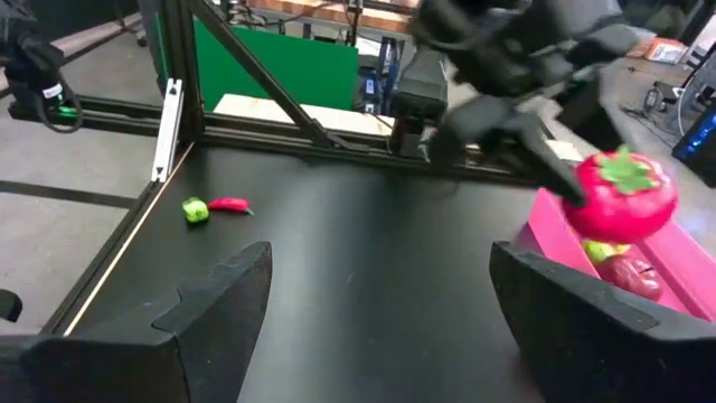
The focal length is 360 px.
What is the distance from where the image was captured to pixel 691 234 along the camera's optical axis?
2068 millimetres

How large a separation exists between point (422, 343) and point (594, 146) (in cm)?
24.8

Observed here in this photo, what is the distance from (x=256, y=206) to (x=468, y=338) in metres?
0.316

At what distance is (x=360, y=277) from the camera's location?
441 mm

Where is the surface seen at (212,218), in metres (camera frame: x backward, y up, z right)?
(-0.476, -0.026, -0.187)

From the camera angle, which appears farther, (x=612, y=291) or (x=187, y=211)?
(x=187, y=211)

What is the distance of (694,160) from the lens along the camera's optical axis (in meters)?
2.639

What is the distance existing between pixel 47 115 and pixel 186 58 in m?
0.263

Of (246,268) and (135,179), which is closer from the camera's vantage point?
(246,268)

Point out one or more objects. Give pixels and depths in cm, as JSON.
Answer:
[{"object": "small red chilli", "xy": [229, 204], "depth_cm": 48.4}, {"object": "lime", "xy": [196, 211], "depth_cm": 45.3}]

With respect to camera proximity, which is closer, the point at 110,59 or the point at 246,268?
the point at 246,268

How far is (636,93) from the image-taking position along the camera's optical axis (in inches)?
138.26

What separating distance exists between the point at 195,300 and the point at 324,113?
68.7 centimetres

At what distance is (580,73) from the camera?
283 millimetres

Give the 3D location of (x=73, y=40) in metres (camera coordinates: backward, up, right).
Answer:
(-2.617, 1.142, -2.044)

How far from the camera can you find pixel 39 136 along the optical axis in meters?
1.837

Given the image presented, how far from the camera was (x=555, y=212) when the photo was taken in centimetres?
49.3

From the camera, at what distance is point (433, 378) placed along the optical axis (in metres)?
0.357
